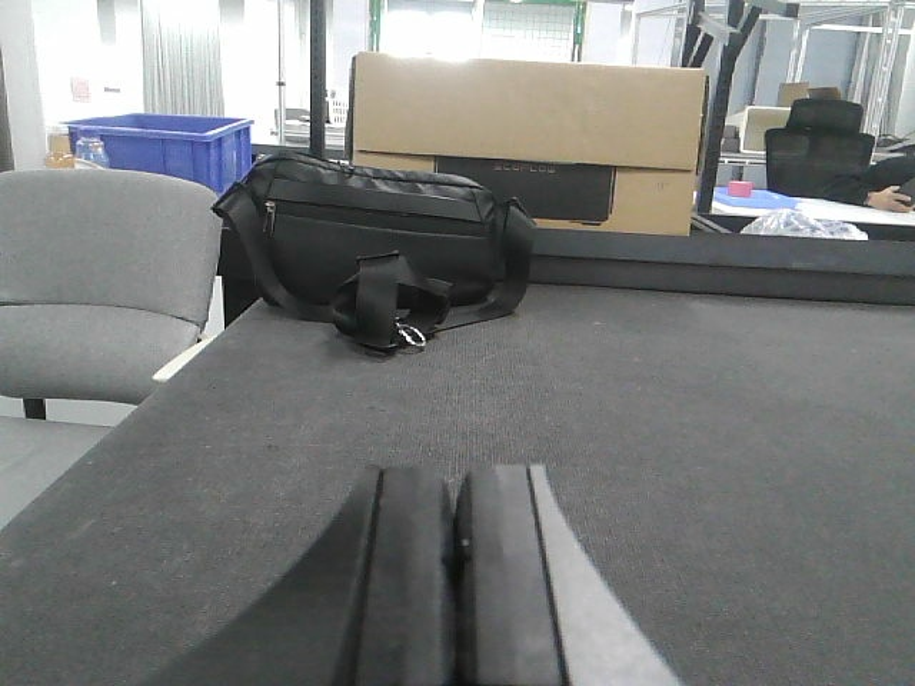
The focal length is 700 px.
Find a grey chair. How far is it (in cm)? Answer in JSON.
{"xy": [100, 286], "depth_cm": 120.5}
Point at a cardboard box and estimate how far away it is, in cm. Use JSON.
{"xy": [529, 136], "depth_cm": 90.8}
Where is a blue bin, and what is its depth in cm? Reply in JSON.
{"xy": [159, 143], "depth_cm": 145.3}
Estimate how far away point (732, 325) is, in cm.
80.0
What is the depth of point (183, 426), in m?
0.511
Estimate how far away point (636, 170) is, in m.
0.915
